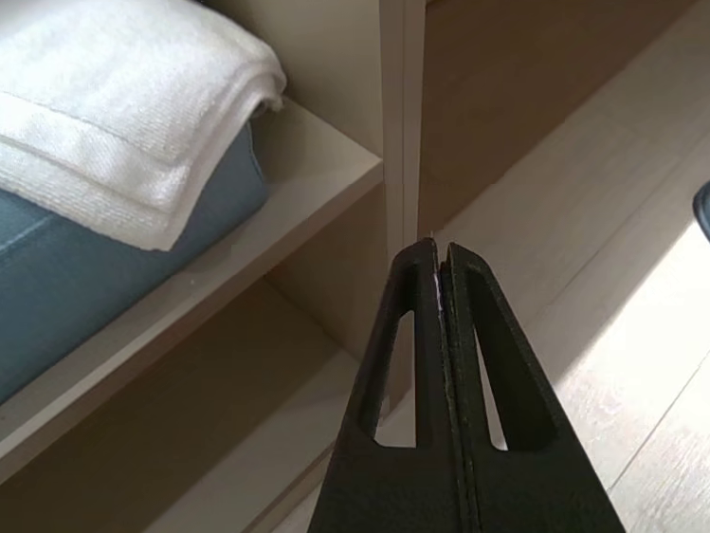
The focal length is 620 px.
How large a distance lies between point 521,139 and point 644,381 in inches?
17.59

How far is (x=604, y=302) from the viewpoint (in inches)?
32.87

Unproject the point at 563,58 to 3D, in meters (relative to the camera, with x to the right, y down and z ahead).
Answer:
(0.385, -0.383, 1.124)

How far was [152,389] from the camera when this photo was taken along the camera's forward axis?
0.706 meters

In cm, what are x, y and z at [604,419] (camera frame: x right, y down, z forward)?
(31.0, 19.0, 73.9)

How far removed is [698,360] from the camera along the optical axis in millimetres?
777

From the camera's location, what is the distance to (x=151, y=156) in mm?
300

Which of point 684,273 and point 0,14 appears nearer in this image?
point 0,14

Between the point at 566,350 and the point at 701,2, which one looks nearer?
the point at 566,350

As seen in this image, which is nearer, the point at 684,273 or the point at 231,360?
the point at 231,360

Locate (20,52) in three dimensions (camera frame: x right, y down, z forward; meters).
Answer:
(-0.159, -0.102, 0.303)

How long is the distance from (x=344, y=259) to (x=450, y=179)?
459 millimetres

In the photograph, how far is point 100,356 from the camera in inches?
13.45

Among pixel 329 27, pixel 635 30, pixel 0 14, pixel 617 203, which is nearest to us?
pixel 0 14

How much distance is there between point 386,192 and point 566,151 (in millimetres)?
658

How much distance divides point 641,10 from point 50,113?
1222 mm

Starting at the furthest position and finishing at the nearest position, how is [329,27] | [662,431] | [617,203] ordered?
[617,203]
[662,431]
[329,27]

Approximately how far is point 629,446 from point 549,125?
553mm

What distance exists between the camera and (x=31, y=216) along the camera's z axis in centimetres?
29.2

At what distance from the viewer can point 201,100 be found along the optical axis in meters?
0.309

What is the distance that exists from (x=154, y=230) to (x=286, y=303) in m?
0.462

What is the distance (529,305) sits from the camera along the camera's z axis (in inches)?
32.90

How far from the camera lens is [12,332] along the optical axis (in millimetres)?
304
